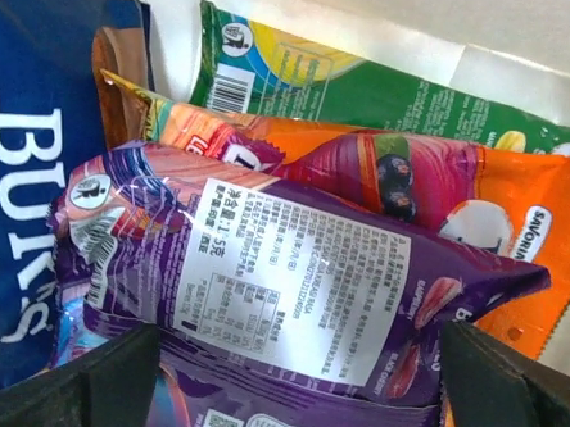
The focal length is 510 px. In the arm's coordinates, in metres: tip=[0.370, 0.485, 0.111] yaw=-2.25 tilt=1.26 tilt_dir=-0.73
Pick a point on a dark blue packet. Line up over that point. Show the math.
Dark blue packet: pixel (4, 104)
Going straight down, the gripper lands at: (298, 332)
Gap right in the image ≈ -0.082 m
Gap up in the image ≈ 0.052 m
Image right, in the arm's axes = (cos(yaw), sin(yaw)) = (cos(-2.25), sin(-2.25)) = (-0.628, -0.778)
Image up, in the arm's axes = (-sin(yaw), cos(yaw)) = (0.778, -0.628)
Move = gap right × image right + gap up × image up = -0.082 × (-0.628, -0.778) + 0.052 × (0.778, -0.628) = (0.092, 0.031) m
New position = tip + move = (0.370, 0.485) + (0.092, 0.031) = (0.462, 0.516) m
Length of the move = √(0.092² + 0.031²) = 0.097 m
Lined up already (within 0.02 m)? 0.097 ≥ 0.02, so no
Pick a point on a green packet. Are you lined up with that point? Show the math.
Green packet: pixel (338, 89)
Going straight down, the gripper lands at: (298, 332)
Gap right in the image ≈ 0.012 m
Gap up in the image ≈ 0.087 m
Image right, in the arm's axes = (cos(yaw), sin(yaw)) = (cos(-2.25), sin(-2.25)) = (-0.628, -0.778)
Image up, in the arm's axes = (-sin(yaw), cos(yaw)) = (0.778, -0.628)
Move = gap right × image right + gap up × image up = 0.012 × (-0.628, -0.778) + 0.087 × (0.778, -0.628) = (0.060, -0.064) m
New position = tip + move = (0.370, 0.485) + (0.060, -0.064) = (0.430, 0.421) m
Length of the move = √(0.060² + (-0.064)²) = 0.088 m
Lined up (within 0.02 m)? 0.088 ≥ 0.02, so no
